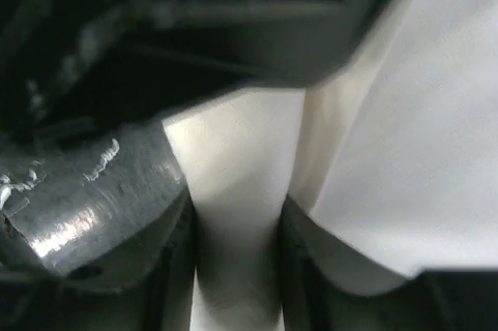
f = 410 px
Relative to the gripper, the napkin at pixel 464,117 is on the right.
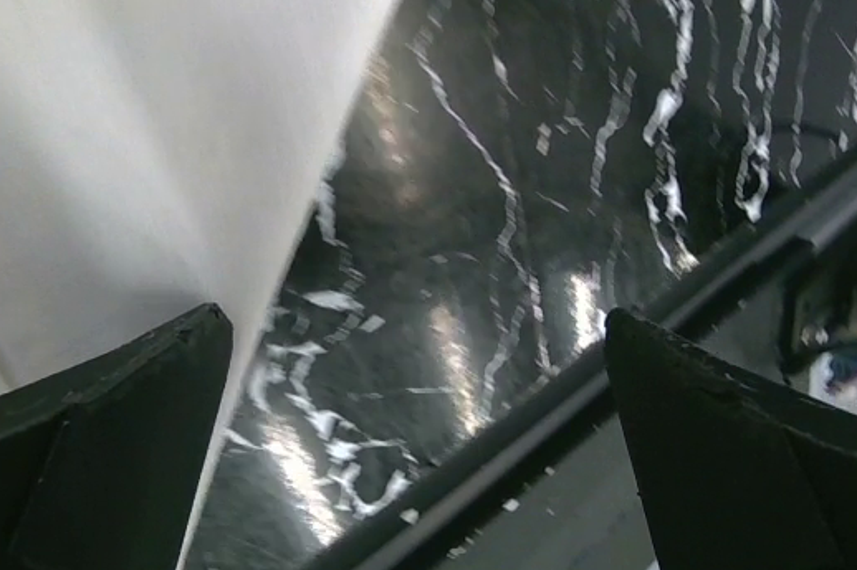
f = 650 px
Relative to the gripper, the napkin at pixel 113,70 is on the left.
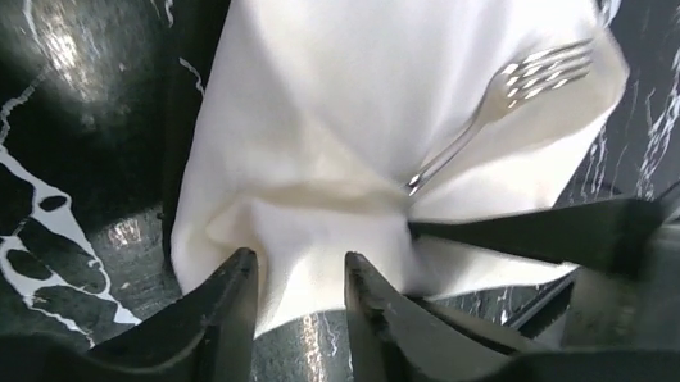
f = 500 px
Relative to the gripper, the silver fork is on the right.
